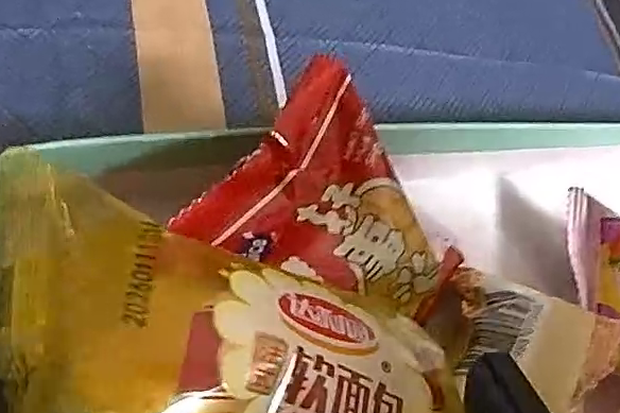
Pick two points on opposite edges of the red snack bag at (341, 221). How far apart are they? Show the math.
Real size ≈ 5.4 cm
Edges: (257, 146), (430, 299)
Size in pixels = √((430 - 257)² + (299 - 146)²) = 231 px
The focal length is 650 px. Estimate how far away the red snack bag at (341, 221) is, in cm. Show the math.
Distance from the camera = focal length × real size / size in pixels = 650 × 5.4 / 231 = 15.2 cm
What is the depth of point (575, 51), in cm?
28.2
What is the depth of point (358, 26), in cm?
23.8
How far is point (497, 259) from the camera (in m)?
0.21
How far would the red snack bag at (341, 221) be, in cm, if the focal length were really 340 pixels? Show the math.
Distance from the camera = focal length × real size / size in pixels = 340 × 5.4 / 231 = 7.9 cm
